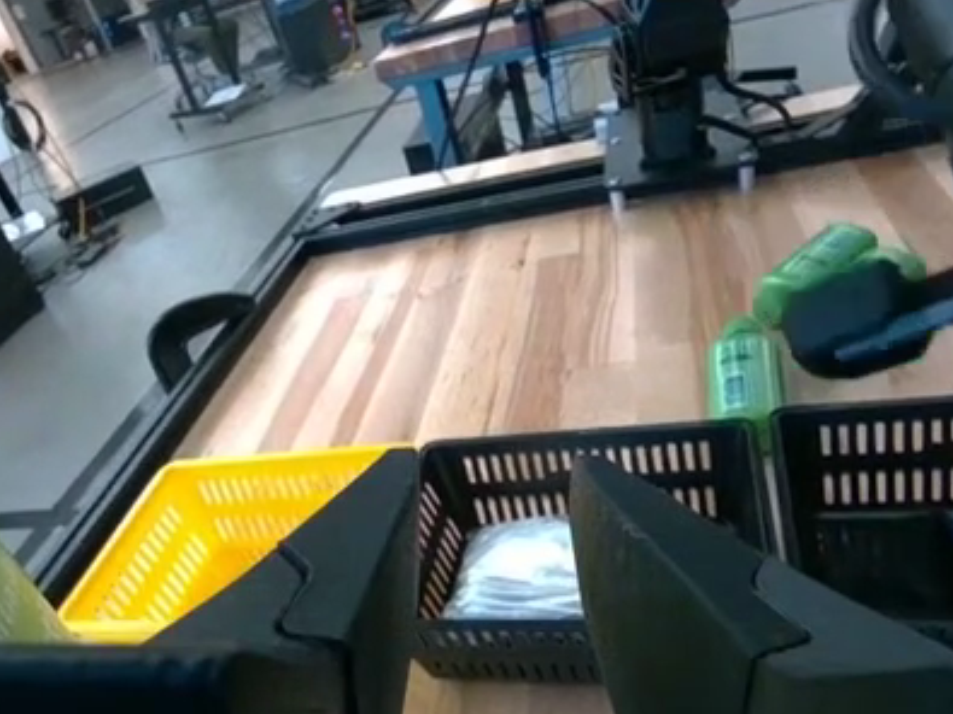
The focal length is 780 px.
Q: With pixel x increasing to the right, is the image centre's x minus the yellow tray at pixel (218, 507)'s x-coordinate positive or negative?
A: positive
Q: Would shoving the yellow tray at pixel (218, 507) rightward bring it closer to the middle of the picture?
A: yes
